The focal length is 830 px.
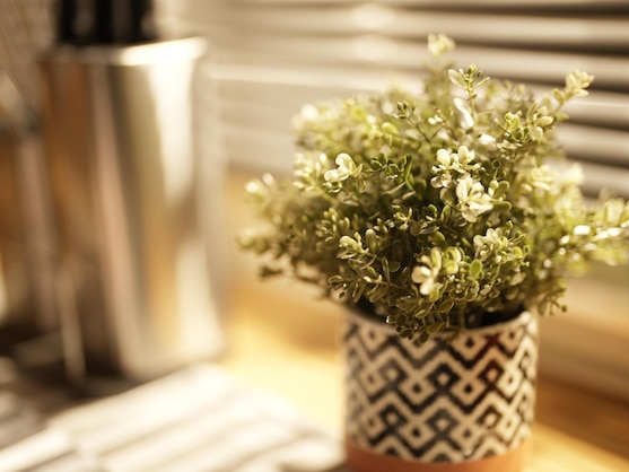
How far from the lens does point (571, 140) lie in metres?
0.79

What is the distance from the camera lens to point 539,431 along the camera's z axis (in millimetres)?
734

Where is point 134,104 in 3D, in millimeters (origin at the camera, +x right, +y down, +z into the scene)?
(-165, -121, 765)

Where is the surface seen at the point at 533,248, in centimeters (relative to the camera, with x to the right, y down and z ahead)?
(16, 1, 59)

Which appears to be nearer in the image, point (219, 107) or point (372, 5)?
point (372, 5)

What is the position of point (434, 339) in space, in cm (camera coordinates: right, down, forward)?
(8, 7, 59)

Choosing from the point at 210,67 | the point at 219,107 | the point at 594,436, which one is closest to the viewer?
the point at 594,436

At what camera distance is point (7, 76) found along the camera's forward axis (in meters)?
0.87

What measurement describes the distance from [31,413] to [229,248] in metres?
0.42

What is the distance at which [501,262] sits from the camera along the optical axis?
511 mm

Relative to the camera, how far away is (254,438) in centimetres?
72

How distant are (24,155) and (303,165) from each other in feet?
1.48

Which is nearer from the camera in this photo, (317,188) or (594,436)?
(317,188)

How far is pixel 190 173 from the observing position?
818 millimetres

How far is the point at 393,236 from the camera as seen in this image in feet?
1.78

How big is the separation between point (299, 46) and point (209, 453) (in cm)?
53

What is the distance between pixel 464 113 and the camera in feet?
1.78

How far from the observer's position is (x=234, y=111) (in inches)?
44.7

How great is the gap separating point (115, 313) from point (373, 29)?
419 mm

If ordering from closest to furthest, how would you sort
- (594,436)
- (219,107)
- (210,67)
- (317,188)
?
(317,188) → (594,436) → (210,67) → (219,107)

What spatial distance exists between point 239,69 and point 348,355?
57 centimetres

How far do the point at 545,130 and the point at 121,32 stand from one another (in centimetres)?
44

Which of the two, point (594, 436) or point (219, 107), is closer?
point (594, 436)
